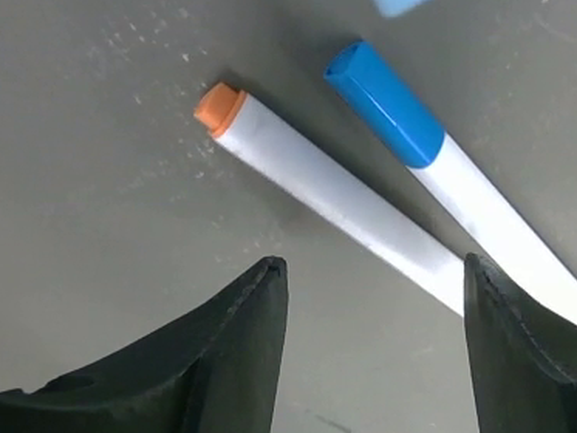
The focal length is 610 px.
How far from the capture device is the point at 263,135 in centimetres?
13.9

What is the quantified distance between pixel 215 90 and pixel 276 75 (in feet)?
0.046

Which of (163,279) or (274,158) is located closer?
(274,158)

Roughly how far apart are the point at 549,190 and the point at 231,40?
0.288 ft

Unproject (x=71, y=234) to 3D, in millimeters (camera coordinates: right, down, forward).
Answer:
(-56, 4, 167)

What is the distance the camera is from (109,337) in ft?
0.620

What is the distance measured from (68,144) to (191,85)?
0.113ft

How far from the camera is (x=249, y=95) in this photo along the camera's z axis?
139 millimetres

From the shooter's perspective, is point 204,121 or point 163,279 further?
point 163,279

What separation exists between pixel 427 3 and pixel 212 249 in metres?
0.085

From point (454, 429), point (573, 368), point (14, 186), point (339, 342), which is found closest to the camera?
point (573, 368)

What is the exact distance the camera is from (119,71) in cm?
13.9

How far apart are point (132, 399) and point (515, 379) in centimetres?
5.5

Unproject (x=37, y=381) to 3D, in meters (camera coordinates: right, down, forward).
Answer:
(-0.078, 0.051, 0.202)

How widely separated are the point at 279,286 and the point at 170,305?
5.2cm

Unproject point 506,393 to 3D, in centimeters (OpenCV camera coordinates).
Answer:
(3.5, 2.9, 9.5)

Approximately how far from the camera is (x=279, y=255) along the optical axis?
0.167 meters

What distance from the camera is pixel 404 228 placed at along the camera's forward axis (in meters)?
0.155

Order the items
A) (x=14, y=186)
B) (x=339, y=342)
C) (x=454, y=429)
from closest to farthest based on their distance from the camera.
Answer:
1. (x=14, y=186)
2. (x=339, y=342)
3. (x=454, y=429)

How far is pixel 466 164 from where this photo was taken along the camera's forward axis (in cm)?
14.1

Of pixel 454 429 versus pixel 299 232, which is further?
pixel 454 429

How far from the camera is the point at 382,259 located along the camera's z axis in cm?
16.6

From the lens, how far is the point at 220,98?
138 millimetres
